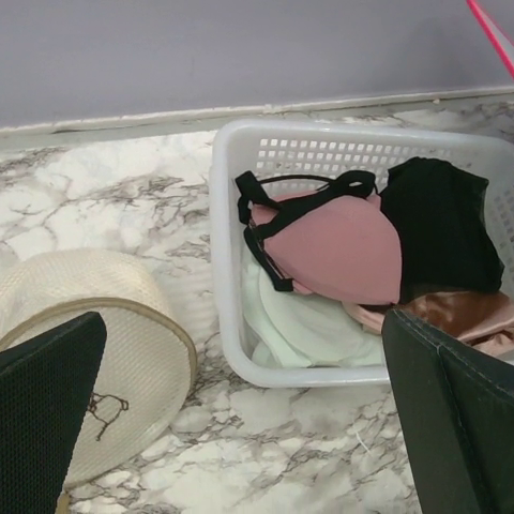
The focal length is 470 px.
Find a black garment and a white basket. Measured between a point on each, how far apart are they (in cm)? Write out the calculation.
Black garment: pixel (433, 195), depth ≈ 45.6 cm
White basket: pixel (269, 147), depth ≈ 47.7 cm
Gap across the image ≈ 17.0 cm
Depth gap = 47.7 − 45.6 = 2.1 cm
Distance = √(gap across the image² + depth gap²) = √(17.0² + 2.1²) = 17.1 cm
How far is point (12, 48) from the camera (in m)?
0.46
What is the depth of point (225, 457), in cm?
40.4
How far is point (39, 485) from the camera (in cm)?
10.4
